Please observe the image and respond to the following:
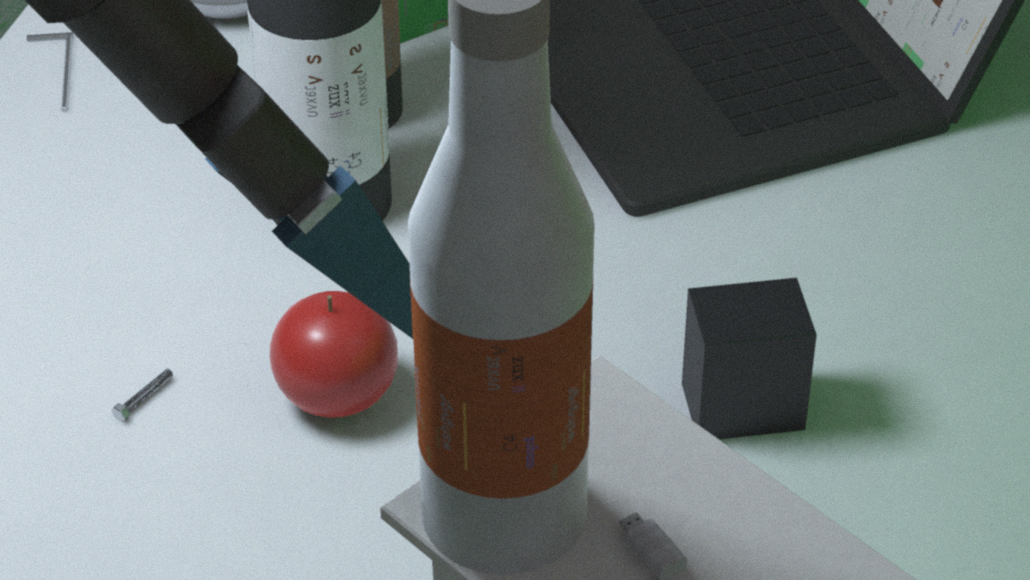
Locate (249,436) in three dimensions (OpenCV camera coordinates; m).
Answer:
(-0.146, 0.080, 1.238)

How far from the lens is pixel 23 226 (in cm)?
136.8

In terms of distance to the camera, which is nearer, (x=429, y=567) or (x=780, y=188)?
(x=429, y=567)

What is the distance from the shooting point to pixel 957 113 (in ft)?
4.656

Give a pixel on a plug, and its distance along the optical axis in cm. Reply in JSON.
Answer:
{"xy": [653, 546], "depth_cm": 79.4}

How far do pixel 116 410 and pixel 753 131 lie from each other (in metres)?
0.439

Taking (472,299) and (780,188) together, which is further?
(780,188)

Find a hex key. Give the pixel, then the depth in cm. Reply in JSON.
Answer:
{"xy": [67, 60], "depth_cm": 148.3}

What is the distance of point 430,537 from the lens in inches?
31.73

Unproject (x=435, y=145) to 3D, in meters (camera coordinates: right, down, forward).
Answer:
(-0.050, -0.091, 1.423)

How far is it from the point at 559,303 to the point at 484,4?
0.358 feet

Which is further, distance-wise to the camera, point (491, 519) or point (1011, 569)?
point (1011, 569)

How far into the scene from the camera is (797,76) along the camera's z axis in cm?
145.3

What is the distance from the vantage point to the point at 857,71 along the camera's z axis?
145.7 centimetres

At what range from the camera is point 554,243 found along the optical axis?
70.2 centimetres

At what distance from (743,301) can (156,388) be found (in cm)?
33.0

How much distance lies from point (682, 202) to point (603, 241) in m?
0.058

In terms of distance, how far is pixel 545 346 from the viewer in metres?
0.724

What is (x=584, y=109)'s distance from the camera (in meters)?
1.430
